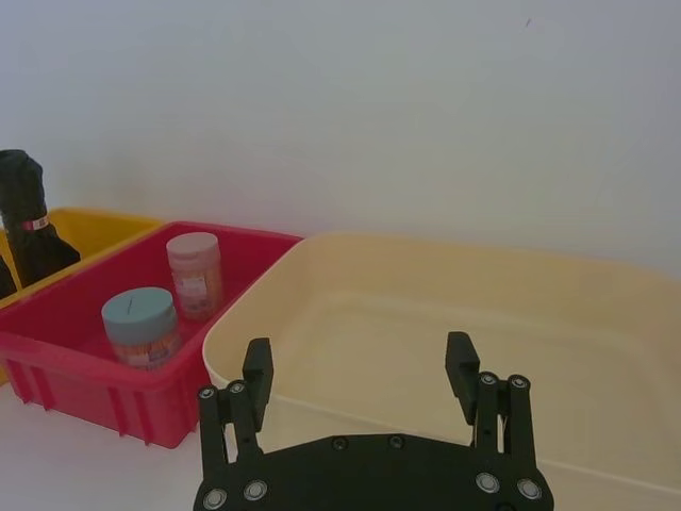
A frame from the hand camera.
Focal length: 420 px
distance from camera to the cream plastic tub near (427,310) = 46.1 cm.
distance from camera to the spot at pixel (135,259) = 45.1 cm.
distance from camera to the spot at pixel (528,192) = 41.7 cm.
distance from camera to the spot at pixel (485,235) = 44.8 cm.
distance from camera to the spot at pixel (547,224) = 42.5 cm.
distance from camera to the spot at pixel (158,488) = 27.9 cm.
